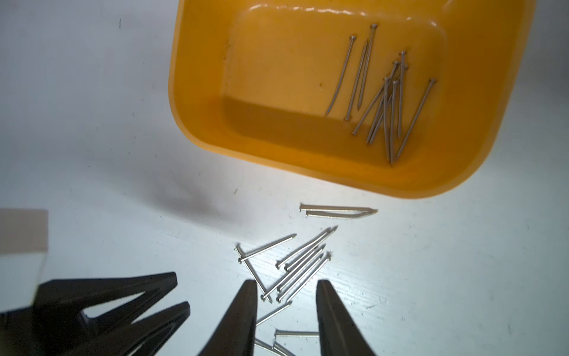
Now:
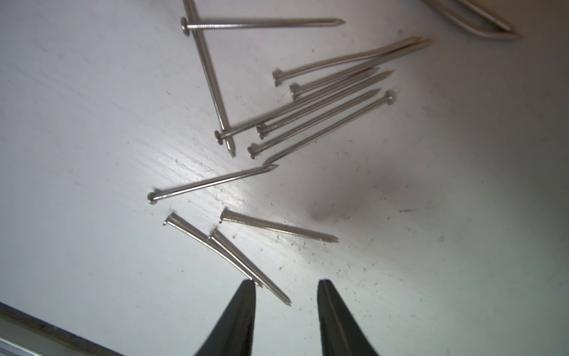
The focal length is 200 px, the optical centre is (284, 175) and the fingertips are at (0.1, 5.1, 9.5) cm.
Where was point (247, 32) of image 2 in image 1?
[262, 251]
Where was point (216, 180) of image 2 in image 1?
[267, 316]
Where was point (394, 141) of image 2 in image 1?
[343, 273]
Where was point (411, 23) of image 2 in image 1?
[324, 224]
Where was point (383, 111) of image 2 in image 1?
[330, 262]
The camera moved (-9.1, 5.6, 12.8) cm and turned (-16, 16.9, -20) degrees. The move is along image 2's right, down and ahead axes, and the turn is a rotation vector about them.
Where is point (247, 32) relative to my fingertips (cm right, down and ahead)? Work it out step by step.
Match in image 1: (262, 251)
Lens distortion: small, but non-square pixels can throw off triangulation
Estimated depth ≈ 9.5 cm
Right of the camera ≈ -1.8 cm
Down from the camera ≈ -6.3 cm
From the fingertips = (right, down, depth) - fingertips = (-1.8, -6.3, 9.5) - (0.1, 5.1, 9.5) = (-1.9, -11.4, 0.0) cm
If I closed now, would that point be between the fingertips? no
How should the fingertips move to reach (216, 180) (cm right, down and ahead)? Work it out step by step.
Match in image 1: (267, 316)
Lens distortion: small, but non-square pixels can throw off triangulation
Estimated depth ≈ 11.4 cm
Right of the camera = (x - centre x) × depth / focal length = (216 - 284) × 11.4 / 200 = -3.9 cm
Down from the camera = (y - centre y) × depth / focal length = (180 - 175) × 11.4 / 200 = 0.3 cm
From the fingertips = (right, down, depth) - fingertips = (-3.9, 0.3, 11.4) - (0.1, 5.1, 9.5) = (-4.0, -4.8, 1.9) cm
If I closed now, would that point be between the fingertips? no
